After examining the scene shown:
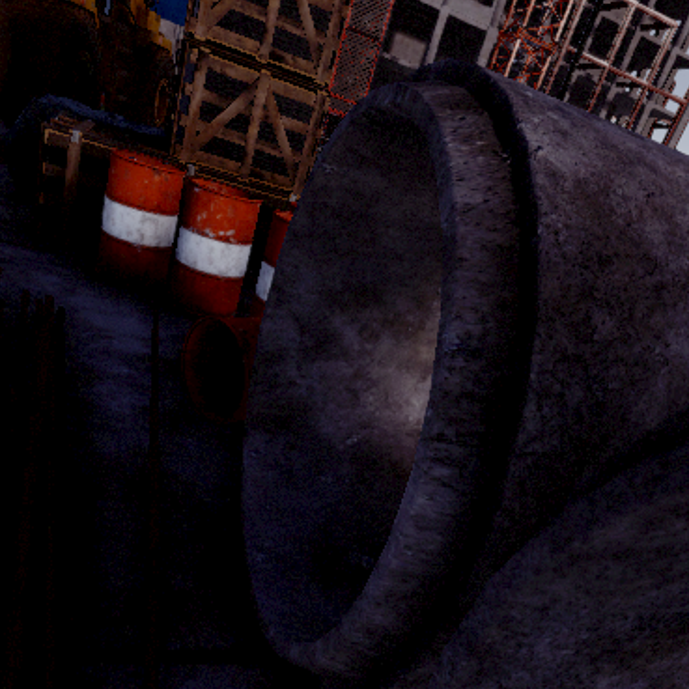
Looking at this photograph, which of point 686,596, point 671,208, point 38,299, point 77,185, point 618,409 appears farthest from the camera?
point 77,185

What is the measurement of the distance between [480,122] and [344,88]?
48.8 m

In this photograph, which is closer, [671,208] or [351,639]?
[351,639]

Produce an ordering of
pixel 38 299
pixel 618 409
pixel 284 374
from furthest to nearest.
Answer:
pixel 38 299 > pixel 284 374 > pixel 618 409

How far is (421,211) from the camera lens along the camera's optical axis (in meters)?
2.22

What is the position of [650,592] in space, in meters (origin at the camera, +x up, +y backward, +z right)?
(-0.35, -0.79, 0.43)

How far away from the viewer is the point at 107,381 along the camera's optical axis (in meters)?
3.17

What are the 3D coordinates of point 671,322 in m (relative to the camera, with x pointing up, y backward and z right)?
(0.03, -1.11, 0.60)

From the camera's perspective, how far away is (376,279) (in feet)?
8.02

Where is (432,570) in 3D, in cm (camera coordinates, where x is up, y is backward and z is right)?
(-42, -105, 16)

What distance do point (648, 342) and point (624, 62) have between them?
59434 mm

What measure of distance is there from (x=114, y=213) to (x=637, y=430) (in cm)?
440

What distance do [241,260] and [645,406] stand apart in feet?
12.8

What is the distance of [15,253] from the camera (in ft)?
15.4

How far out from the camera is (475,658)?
80 cm

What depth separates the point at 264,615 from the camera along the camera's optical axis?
171 cm

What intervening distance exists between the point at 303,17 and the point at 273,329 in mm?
3922

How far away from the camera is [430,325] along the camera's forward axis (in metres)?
2.61

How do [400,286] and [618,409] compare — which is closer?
[618,409]

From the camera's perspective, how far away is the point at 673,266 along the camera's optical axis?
3.79 ft

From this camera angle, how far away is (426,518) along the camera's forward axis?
3.36 ft

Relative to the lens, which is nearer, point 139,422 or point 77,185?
point 139,422

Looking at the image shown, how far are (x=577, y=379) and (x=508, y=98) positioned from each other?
0.58 metres
